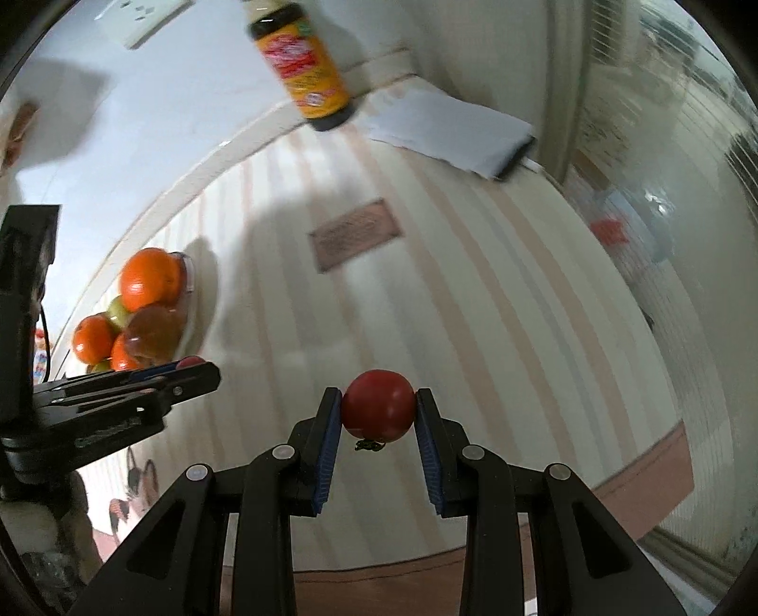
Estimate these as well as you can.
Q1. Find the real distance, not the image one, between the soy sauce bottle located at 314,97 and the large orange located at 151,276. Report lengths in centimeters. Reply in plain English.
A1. Taking depth into account, the soy sauce bottle located at 314,97 and the large orange located at 151,276 are 25.6 cm apart.

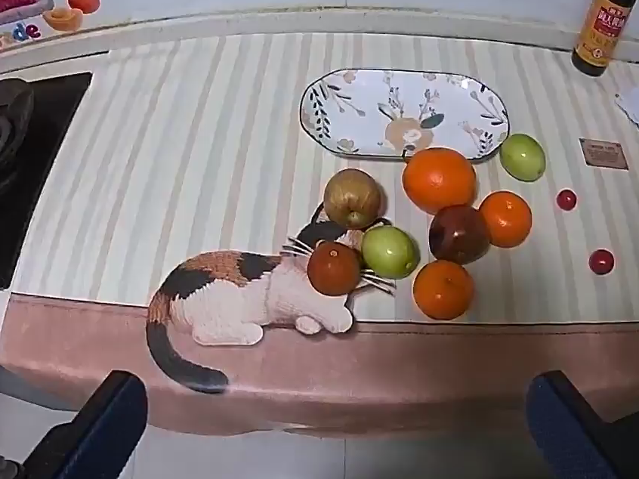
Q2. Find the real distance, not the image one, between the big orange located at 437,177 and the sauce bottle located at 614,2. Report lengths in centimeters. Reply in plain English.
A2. Taking depth into account, the big orange located at 437,177 and the sauce bottle located at 614,2 are 41.1 cm apart.

